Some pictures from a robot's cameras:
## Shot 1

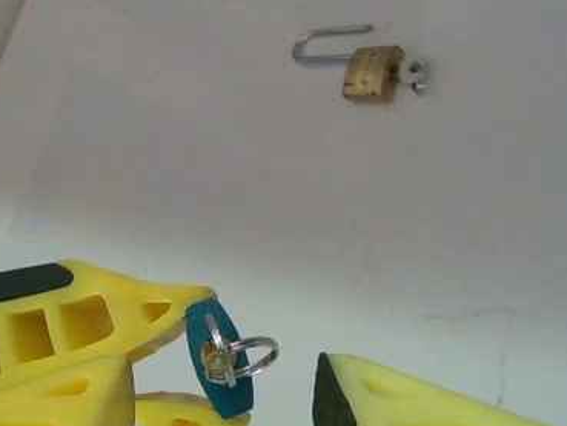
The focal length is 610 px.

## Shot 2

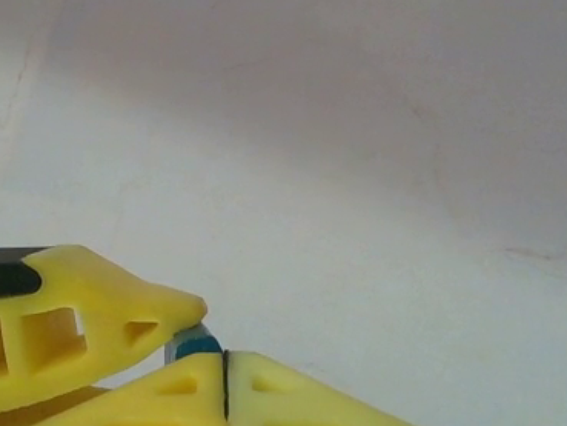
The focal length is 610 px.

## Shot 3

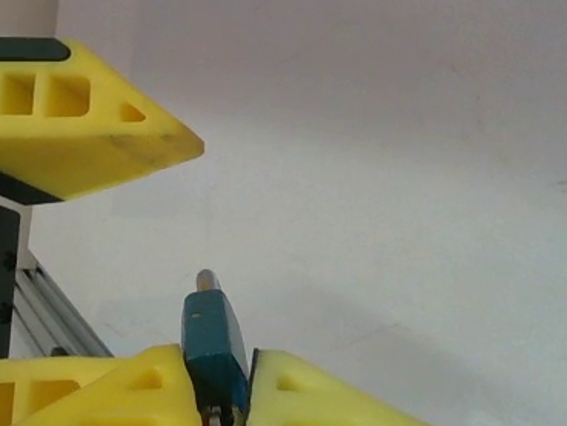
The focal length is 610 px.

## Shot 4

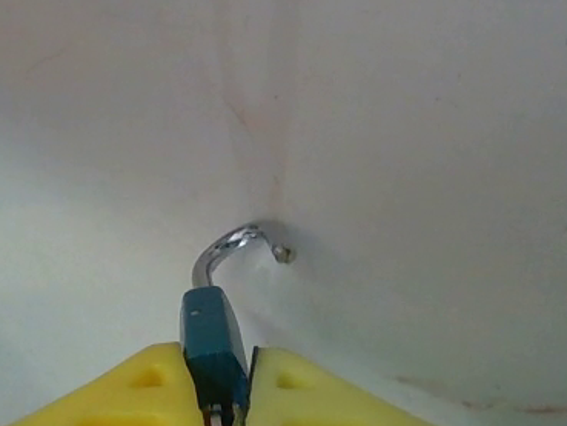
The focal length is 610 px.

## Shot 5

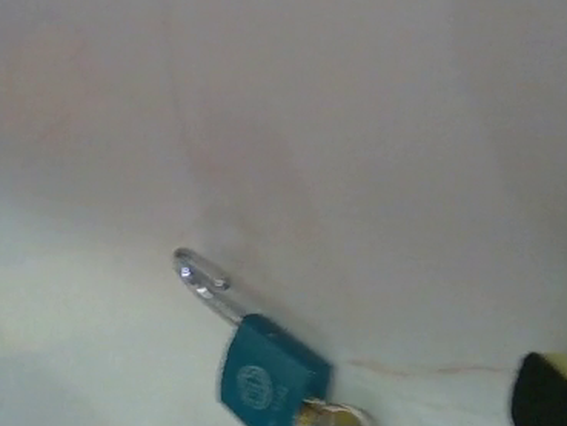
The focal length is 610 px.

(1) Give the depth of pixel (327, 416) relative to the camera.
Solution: About 13.7 cm.
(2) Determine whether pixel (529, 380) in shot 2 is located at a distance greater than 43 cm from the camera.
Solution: no
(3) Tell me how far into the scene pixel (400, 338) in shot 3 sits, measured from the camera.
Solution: Pixel (400, 338) in shot 3 sits about 26.1 cm away.
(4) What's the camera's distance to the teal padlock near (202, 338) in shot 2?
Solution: About 11.2 cm.
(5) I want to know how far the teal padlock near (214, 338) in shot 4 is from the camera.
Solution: That's 9.1 cm.
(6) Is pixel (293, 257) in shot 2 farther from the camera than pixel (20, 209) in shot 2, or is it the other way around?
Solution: Pixel (20, 209) in shot 2, I'd say.
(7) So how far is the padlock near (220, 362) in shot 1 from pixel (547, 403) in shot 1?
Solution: approx 16.1 cm
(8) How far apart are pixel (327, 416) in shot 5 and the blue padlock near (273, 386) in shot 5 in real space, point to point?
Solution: My estimate is 1.4 cm.
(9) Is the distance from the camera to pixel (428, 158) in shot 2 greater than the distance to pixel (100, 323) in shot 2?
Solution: yes
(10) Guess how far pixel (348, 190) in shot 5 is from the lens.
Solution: Around 13.2 cm.
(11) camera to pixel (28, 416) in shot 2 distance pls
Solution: 11.2 cm or so.
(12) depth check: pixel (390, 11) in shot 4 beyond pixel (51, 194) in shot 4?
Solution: no
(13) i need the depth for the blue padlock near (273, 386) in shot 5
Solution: Somewhere near 14.2 cm.
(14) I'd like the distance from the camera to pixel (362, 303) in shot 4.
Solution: Estimated at 11.4 cm.
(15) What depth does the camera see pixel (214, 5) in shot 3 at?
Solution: It's 39.1 cm away.
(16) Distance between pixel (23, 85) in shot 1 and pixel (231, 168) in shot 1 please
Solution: approx 38.1 cm
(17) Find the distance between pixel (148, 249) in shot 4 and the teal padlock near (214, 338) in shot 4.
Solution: It comes to 7.5 cm.
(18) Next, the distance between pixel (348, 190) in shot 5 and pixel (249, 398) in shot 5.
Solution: Estimated: 5.6 cm.
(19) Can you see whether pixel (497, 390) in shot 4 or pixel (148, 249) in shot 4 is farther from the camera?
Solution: Pixel (148, 249) in shot 4, I'd say.
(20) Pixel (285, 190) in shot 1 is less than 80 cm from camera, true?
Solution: yes
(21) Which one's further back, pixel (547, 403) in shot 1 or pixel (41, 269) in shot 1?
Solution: Pixel (547, 403) in shot 1 is the farther one.
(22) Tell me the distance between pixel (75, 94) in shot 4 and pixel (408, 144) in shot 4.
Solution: That's roughly 12.1 cm.
